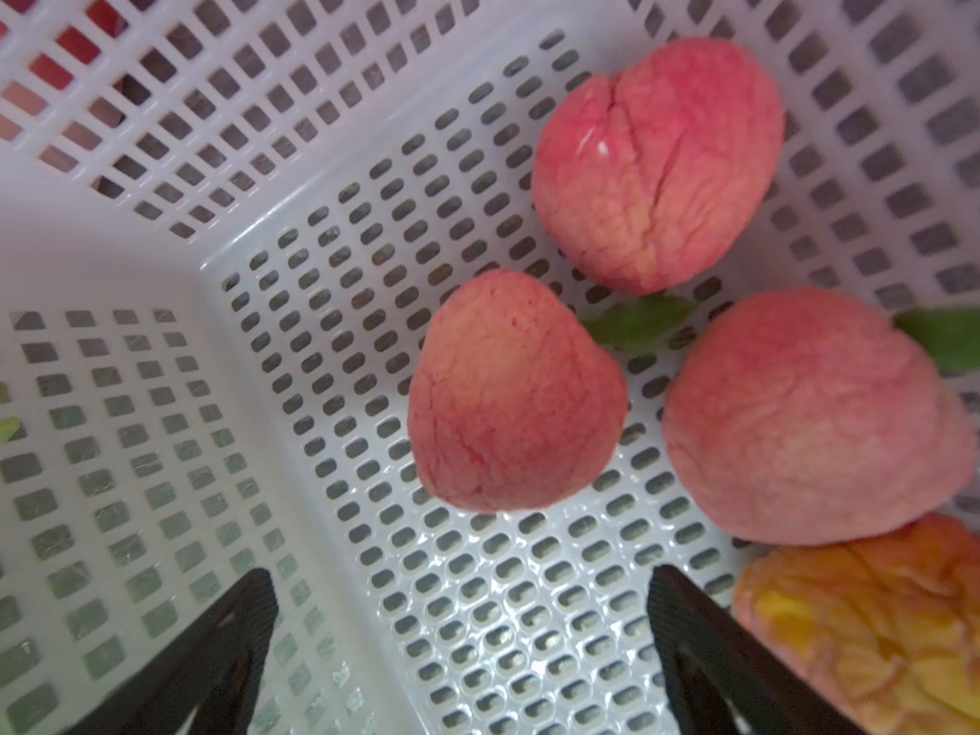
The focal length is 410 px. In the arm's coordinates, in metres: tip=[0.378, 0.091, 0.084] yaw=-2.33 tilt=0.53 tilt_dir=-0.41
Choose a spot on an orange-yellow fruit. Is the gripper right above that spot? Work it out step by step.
Orange-yellow fruit: pixel (892, 629)
Where the gripper would land: (491, 505)
Offset right in the picture ≈ 0.093 m
Offset up in the picture ≈ -0.003 m
Picture right, in the arm's axes = (cos(yaw), sin(yaw)) = (cos(-2.33), sin(-2.33)) = (-0.688, -0.725)
Picture up, in the arm's axes = (-sin(yaw), cos(yaw)) = (0.725, -0.688)
Move = offset right × picture right + offset up × picture up = 0.093 × (-0.688, -0.725) + (-0.003) × (0.725, -0.688) = (-0.066, -0.065) m
New position = tip + move = (0.378, 0.091) + (-0.066, -0.065) = (0.312, 0.026) m
Length of the move = √((-0.066)² + (-0.065)²) = 0.093 m
Lined up (within 0.02 m)? 0.093 ≥ 0.02, so no
